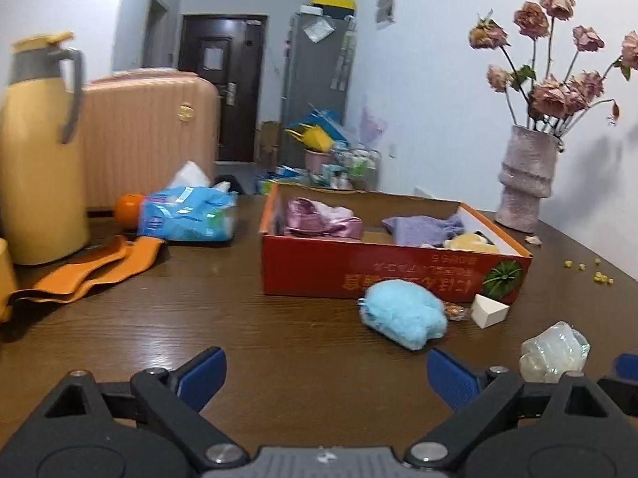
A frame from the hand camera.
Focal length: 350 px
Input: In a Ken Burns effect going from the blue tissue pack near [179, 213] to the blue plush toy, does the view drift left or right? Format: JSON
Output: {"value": "right"}
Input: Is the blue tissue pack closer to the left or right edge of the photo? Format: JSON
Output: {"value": "left"}
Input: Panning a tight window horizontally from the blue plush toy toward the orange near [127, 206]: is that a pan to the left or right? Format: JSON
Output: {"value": "left"}
